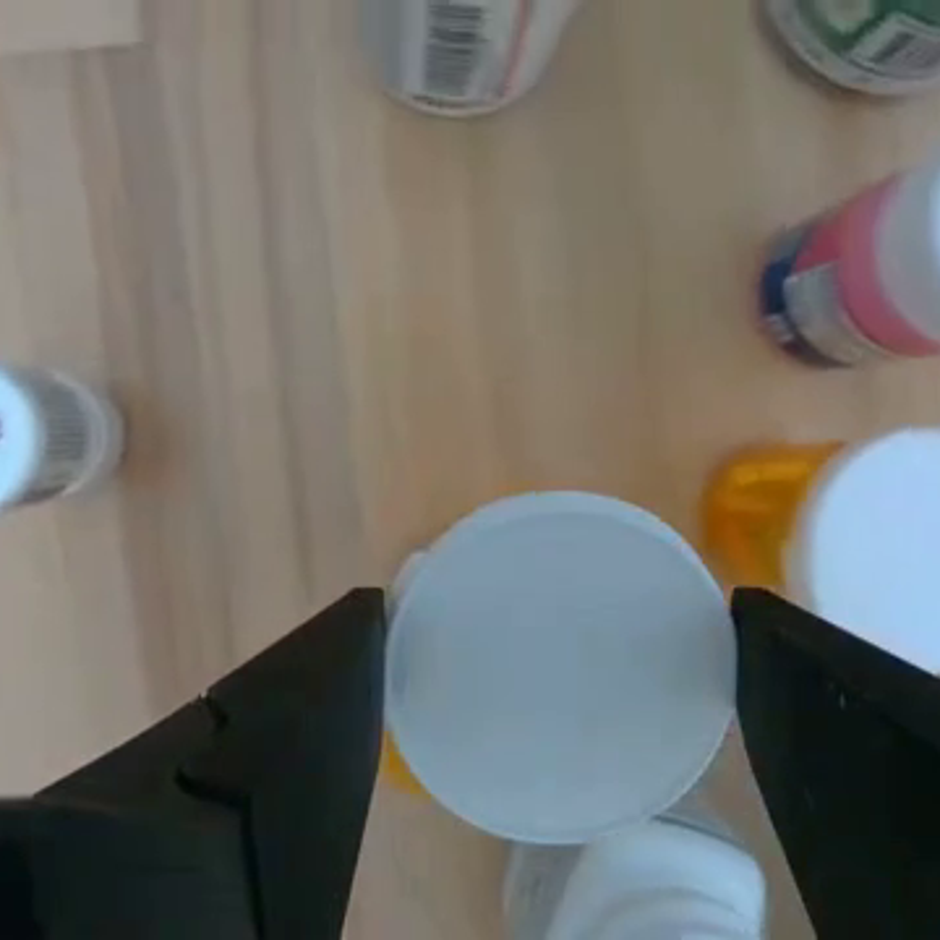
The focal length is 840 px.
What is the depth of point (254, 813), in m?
0.060
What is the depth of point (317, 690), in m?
0.075
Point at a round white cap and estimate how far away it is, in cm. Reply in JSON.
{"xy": [560, 703], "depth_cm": 10.6}
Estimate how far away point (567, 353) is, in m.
0.209
